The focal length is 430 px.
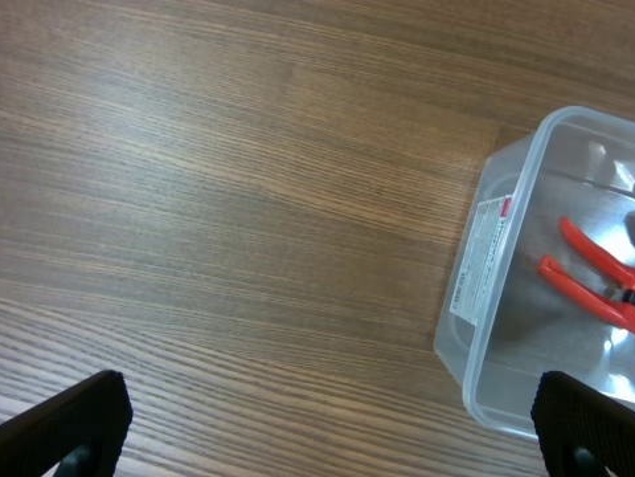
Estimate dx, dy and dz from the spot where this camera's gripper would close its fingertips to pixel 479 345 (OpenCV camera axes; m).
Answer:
(0.085, 0.024, 0.134)

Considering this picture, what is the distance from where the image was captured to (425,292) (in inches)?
12.93

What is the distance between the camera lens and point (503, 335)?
0.331 m

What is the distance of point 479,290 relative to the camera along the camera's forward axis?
0.826 feet

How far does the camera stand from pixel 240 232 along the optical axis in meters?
0.323

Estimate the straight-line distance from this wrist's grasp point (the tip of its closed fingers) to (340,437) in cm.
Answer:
26.5

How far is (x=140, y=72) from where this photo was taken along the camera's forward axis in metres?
0.318

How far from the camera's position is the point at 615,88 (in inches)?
12.86

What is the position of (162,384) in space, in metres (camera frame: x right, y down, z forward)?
(-0.116, 0.110, 0.326)

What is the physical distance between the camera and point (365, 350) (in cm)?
32.9

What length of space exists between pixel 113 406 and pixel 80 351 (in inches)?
10.72

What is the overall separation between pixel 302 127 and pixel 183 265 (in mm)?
135

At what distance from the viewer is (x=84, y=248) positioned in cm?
32.1

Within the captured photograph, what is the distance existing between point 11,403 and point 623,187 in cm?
49.8

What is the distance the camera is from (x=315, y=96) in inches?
12.66

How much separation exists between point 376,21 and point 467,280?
0.203m

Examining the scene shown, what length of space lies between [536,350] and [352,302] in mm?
153

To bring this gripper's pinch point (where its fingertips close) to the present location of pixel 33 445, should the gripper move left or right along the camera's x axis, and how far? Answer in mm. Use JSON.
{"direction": "left", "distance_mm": 48}

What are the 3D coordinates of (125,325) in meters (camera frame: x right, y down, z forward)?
(-0.142, 0.064, 0.324)

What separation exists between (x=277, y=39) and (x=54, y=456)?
308mm

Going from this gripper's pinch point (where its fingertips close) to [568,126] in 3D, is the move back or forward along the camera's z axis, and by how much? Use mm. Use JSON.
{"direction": "forward", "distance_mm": 143}

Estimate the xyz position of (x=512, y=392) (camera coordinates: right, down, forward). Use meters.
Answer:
(0.156, 0.123, 0.333)
